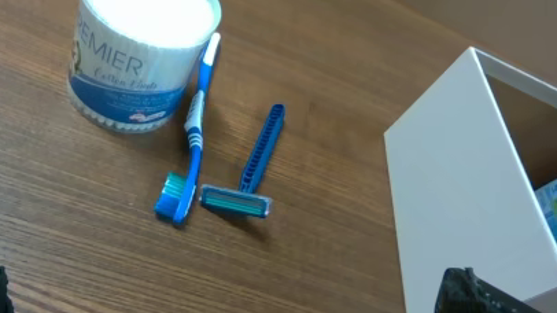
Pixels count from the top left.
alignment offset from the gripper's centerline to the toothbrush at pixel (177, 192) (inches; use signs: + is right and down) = -1.1, 2.9
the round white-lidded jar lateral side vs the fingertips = left
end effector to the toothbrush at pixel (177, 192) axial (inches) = 5.8
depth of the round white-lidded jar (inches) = 9.7
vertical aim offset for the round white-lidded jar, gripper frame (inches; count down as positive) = -1.0
